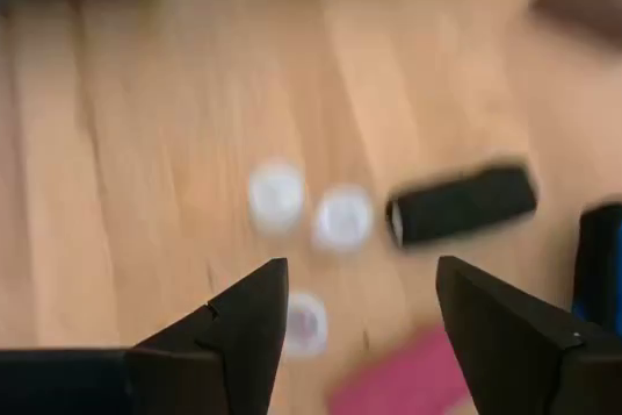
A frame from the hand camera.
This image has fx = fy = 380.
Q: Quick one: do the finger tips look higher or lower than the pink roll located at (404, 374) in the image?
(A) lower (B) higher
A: B
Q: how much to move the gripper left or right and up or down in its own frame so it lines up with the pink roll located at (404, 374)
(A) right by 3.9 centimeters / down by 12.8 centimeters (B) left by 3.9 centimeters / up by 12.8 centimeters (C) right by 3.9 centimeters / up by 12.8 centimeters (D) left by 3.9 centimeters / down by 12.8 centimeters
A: A
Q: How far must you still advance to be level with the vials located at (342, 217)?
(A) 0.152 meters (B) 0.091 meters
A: A
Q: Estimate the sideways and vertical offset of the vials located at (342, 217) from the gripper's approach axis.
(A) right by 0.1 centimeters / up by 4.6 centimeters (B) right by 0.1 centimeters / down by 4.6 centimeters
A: B
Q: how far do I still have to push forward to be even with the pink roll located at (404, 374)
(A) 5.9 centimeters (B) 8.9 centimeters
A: B
